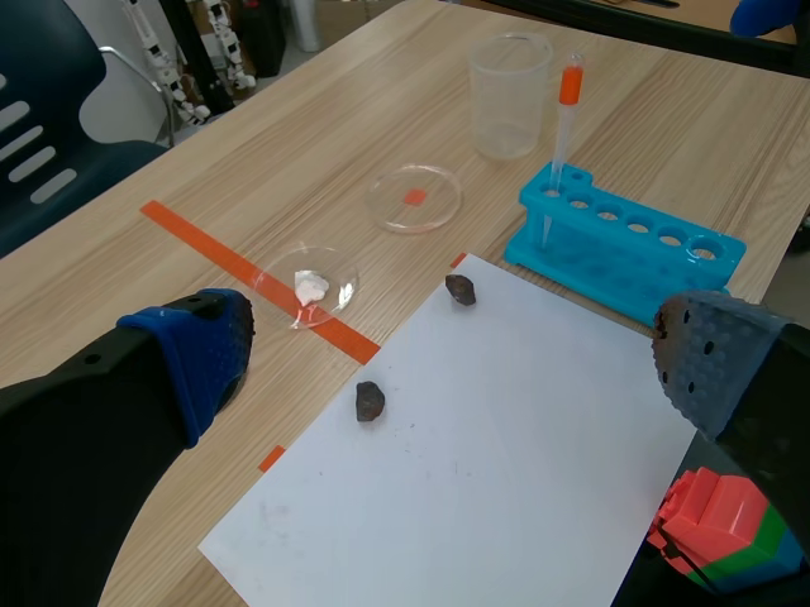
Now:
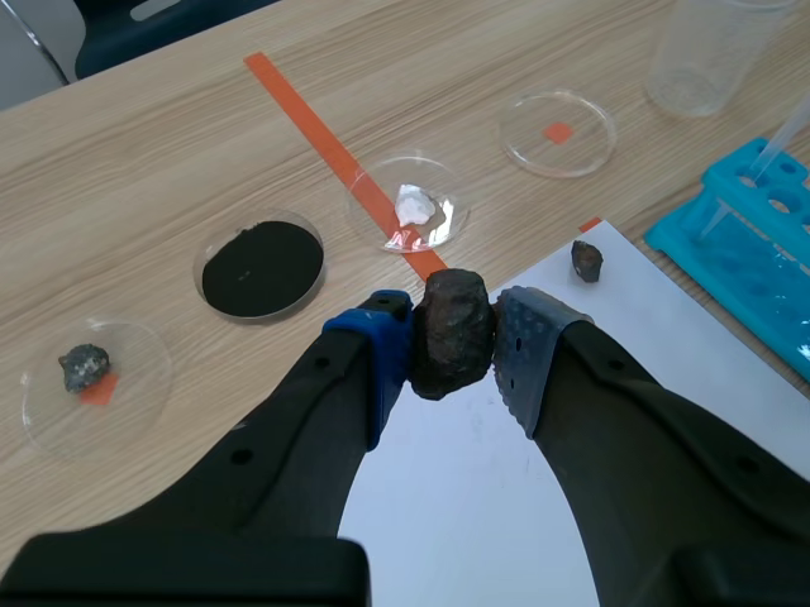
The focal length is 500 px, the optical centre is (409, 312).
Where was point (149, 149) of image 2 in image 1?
[69, 305]
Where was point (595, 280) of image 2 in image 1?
[472, 301]
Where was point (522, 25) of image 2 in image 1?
[366, 124]
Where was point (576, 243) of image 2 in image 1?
[447, 277]
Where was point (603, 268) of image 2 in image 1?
[475, 290]
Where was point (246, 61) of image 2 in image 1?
[141, 210]
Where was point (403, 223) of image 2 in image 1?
[304, 303]
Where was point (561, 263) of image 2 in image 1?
[442, 296]
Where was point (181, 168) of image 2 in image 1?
[101, 313]
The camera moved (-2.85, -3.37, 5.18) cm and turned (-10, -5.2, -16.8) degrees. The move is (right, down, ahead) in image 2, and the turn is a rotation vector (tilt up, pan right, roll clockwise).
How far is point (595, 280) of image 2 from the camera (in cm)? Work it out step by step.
In image 1: (472, 301)
Lens distortion: small
With the camera's turn undone = (472, 301) rotated by (10, 5.2, 16.8) degrees = (533, 239)
Disparity in x = 533 − 595 = -62 px
Pixels from centre = 533 − 409 = 124 px
Depth = (focal length × move right − pixels from centre × move ahead) ÷ disparity = (500 × (-2.85) − 124 × 5.18) ÷ (-62) = (-1425 − 642.32) ÷ (-62) = -2067.32 ÷ (-62) = 33.3 cm
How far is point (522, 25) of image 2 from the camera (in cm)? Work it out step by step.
In image 1: (366, 124)
Lens distortion: small
With the camera's turn undone = (366, 124) rotated by (10, 5.2, 16.8) degrees = (484, 19)
Disparity in x = 484 − 522 = -38 px
Pixels from centre = 484 − 409 = 75 px
Depth = (focal length × move right − pixels from centre × move ahead) ÷ disparity = (500 × (-2.85) − 75 × 5.18) ÷ (-38) = (-1425 − 388.5) ÷ (-38) = -1813.5 ÷ (-38) = 47.7 cm
